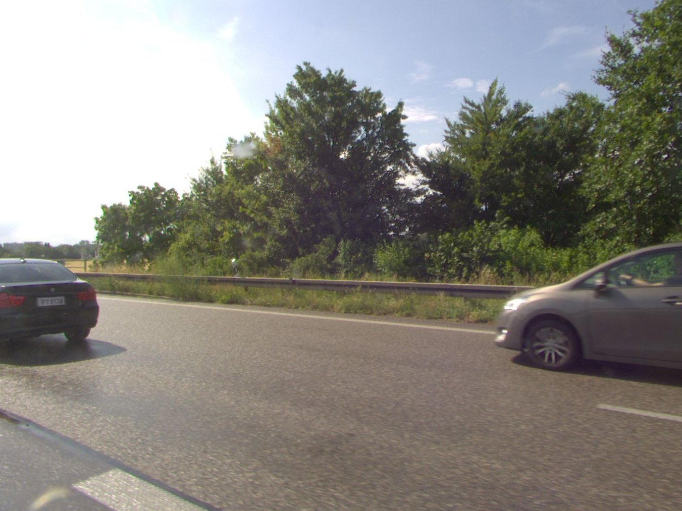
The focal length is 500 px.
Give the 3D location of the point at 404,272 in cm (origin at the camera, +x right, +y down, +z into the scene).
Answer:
(207, 54, 1595)

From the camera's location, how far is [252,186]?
21.3 metres

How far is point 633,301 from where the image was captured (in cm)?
554

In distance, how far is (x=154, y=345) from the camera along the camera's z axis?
8200mm

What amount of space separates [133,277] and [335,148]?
386 inches

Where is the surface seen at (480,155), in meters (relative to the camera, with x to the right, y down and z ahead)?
(4.99, -3.44, 17.52)

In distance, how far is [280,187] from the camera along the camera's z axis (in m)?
21.3

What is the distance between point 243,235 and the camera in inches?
952

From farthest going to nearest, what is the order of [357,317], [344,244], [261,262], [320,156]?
[261,262]
[320,156]
[344,244]
[357,317]

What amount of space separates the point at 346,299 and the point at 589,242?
7706 millimetres

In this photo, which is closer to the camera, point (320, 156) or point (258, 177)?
point (320, 156)

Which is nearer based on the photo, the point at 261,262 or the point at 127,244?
the point at 261,262

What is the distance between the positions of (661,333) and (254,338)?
6.25m

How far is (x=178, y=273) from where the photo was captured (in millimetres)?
17664

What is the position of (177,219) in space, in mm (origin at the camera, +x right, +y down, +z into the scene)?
(-11169, -2362, 34606)

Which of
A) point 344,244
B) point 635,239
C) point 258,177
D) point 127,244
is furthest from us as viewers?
point 127,244

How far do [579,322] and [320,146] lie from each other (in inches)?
565

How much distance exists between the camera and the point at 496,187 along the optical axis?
17217 millimetres

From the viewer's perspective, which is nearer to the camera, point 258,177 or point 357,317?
point 357,317

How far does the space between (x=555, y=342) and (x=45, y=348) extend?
7659mm

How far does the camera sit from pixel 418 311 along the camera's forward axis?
39.9 ft

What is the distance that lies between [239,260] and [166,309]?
670cm

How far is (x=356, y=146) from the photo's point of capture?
19410 mm
